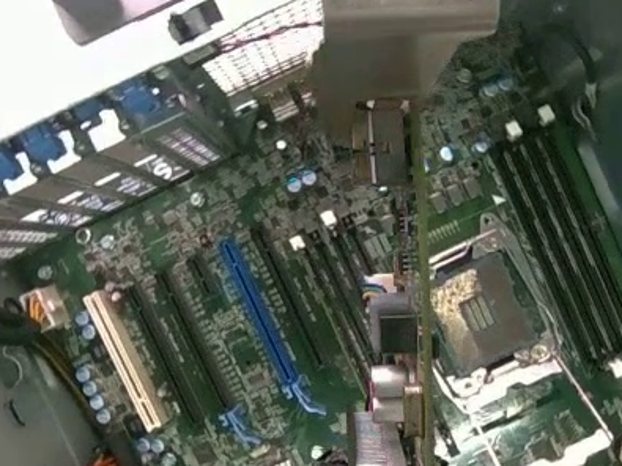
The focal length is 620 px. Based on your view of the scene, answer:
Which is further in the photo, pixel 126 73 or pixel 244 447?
pixel 244 447

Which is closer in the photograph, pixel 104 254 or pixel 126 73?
pixel 126 73

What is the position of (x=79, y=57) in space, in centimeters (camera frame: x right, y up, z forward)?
(-7.8, 5.9, 22.2)

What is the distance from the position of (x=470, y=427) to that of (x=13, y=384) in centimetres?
25.0

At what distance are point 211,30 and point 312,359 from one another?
7.64 inches

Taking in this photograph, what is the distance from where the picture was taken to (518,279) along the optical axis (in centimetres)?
35.2

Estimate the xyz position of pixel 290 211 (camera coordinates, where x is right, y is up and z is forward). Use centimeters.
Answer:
(-1.1, 1.2, 36.5)

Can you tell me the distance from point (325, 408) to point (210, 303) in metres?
0.091

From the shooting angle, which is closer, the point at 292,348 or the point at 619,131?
the point at 619,131

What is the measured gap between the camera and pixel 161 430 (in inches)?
14.29

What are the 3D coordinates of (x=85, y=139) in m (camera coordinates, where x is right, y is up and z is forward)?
(-0.091, 0.038, 0.264)

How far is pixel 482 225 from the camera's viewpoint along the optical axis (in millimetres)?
356

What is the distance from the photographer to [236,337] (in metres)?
0.363

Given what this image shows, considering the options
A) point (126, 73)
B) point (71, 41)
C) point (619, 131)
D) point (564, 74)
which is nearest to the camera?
point (126, 73)

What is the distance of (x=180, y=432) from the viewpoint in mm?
363

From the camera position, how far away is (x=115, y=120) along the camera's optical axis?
10.34 inches

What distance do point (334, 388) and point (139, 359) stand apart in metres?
0.116

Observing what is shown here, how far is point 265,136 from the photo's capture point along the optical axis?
0.368 m

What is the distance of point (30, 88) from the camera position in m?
0.223

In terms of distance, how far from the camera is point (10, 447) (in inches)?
11.75

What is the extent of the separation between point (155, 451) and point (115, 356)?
60 millimetres

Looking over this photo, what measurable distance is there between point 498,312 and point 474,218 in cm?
5.6

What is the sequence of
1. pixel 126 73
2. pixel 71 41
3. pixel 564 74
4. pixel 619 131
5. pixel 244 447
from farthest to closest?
pixel 71 41 → pixel 244 447 → pixel 564 74 → pixel 619 131 → pixel 126 73
